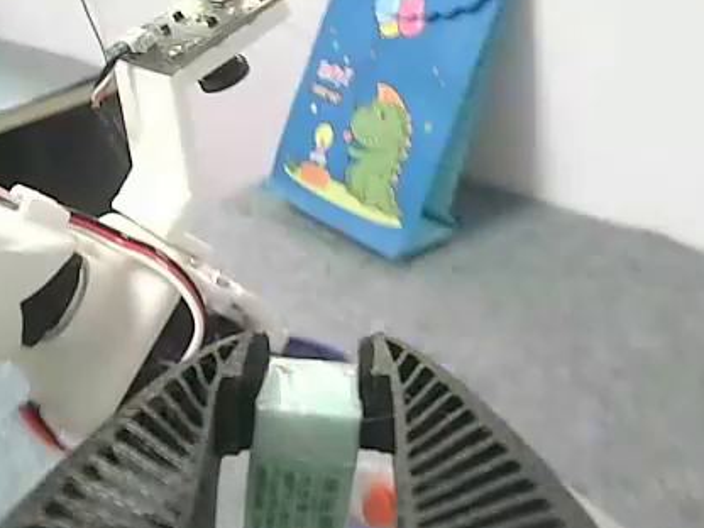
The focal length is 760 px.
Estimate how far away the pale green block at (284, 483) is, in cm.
11.0
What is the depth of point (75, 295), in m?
0.197
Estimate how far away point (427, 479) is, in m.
0.090
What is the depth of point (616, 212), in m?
0.610
